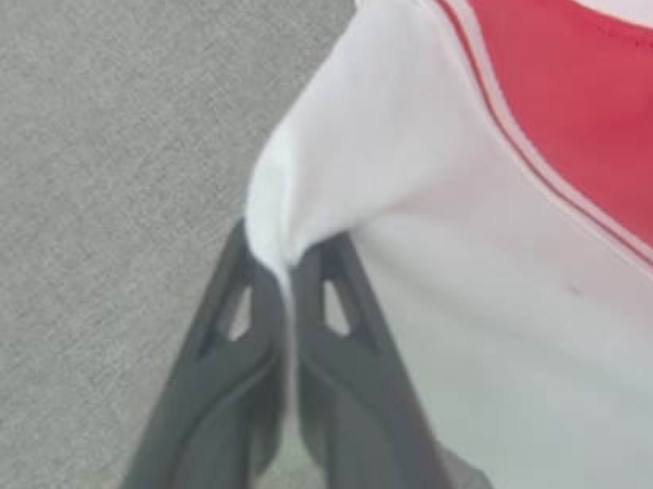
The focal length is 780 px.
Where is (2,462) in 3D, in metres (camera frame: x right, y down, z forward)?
(-0.116, 0.079, 0.286)

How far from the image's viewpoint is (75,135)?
12.42 inches

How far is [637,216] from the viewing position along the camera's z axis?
213mm

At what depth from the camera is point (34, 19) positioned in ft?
1.132

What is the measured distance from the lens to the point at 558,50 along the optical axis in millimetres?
230

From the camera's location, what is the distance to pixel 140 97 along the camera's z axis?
0.312 meters

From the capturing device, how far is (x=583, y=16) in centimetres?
23.4

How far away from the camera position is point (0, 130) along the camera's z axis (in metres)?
0.329

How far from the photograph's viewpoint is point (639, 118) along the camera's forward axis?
8.85 inches

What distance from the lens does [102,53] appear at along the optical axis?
1.065 feet

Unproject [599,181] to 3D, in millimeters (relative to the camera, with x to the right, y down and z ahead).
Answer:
(77, -18, 216)
